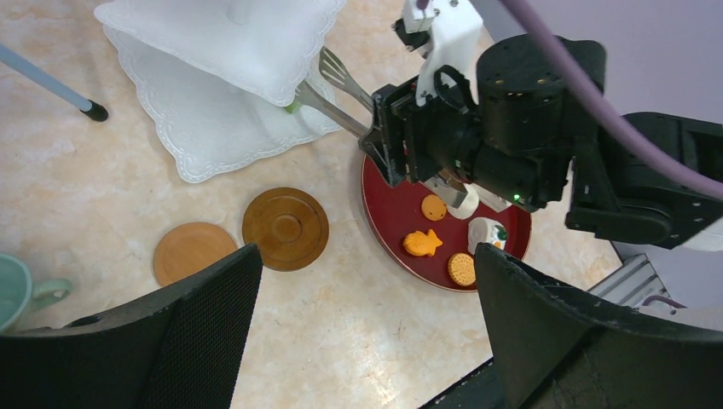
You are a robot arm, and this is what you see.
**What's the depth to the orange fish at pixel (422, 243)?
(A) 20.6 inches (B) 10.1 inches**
A

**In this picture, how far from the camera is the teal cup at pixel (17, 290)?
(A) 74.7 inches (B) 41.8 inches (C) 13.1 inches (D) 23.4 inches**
C

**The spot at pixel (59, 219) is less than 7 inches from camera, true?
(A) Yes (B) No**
B

